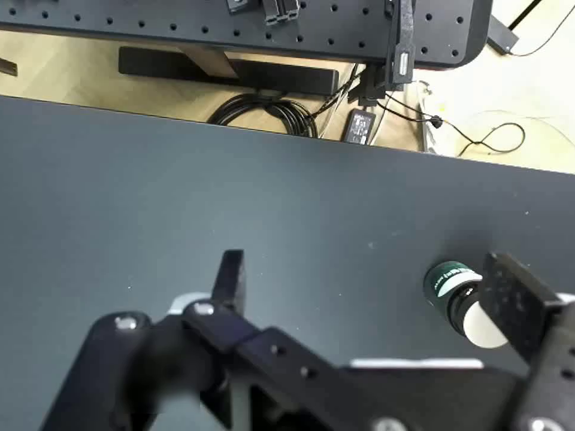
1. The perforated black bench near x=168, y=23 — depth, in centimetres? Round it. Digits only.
48
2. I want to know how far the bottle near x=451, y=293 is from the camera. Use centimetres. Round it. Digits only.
47
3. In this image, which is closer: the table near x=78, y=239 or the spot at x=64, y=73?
table near x=78, y=239
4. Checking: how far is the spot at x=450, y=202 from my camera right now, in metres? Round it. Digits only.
0.54
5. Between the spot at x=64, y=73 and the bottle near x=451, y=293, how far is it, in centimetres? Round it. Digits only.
128
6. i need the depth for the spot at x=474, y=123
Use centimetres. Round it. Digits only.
127
